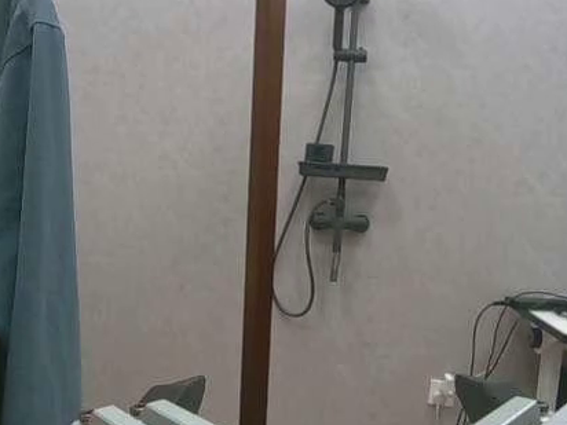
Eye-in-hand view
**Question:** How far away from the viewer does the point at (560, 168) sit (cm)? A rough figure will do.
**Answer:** approx. 172 cm

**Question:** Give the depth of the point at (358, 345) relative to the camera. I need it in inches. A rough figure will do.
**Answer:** approx. 71 in

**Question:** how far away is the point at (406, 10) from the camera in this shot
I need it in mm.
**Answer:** approx. 1769 mm

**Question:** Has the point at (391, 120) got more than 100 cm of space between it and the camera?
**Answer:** yes

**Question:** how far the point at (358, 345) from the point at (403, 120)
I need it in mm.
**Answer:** approx. 765 mm

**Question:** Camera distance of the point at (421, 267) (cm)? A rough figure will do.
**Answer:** approx. 178 cm

